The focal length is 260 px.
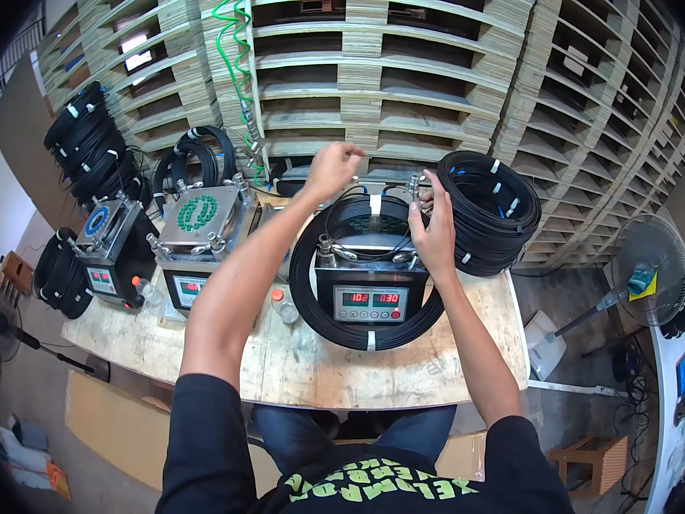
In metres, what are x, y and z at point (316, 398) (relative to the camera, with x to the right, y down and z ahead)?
(-0.064, 0.337, 0.558)

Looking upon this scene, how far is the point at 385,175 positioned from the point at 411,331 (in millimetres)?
753

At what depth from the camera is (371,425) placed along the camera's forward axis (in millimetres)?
797

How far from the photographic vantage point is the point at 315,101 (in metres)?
0.81

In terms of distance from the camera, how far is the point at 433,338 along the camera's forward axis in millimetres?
638

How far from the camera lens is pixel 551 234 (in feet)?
4.52

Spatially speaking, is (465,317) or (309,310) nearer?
(465,317)

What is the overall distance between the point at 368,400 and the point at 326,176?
499mm

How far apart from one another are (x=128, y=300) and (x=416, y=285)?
873mm

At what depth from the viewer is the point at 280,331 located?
65.8cm

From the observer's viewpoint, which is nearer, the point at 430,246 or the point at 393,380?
the point at 430,246

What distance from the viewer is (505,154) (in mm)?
874

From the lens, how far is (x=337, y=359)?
0.61 m

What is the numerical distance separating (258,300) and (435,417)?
57.2 centimetres

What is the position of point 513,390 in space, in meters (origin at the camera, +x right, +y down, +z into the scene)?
(0.271, 0.211, 0.311)

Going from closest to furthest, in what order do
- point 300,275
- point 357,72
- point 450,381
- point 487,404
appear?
point 487,404 → point 300,275 → point 450,381 → point 357,72

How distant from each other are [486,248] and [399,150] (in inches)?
20.41

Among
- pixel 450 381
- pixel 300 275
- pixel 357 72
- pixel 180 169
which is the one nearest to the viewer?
pixel 300 275

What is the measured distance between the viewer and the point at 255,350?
0.62 metres

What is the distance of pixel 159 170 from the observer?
84.1cm

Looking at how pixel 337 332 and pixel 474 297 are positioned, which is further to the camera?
pixel 474 297

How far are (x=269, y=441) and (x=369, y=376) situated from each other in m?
0.32

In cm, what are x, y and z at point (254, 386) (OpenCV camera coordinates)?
(-22.2, 32.1, 57.1)
